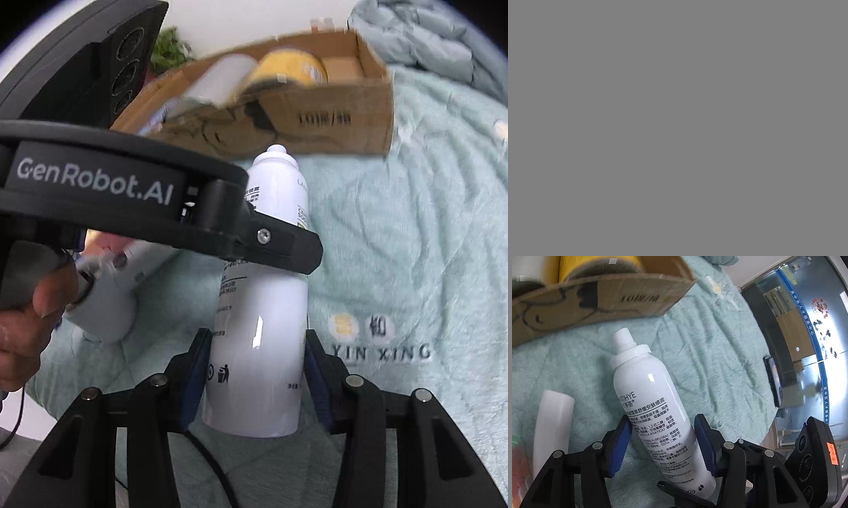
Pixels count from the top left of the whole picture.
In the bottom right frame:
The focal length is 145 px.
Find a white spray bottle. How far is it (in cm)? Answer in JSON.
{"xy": [653, 418], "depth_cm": 9.6}
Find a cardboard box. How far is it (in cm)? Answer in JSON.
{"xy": [597, 299], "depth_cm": 9.5}
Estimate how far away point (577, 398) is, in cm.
11.2
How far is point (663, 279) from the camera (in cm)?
10.2
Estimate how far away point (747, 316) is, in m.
0.36
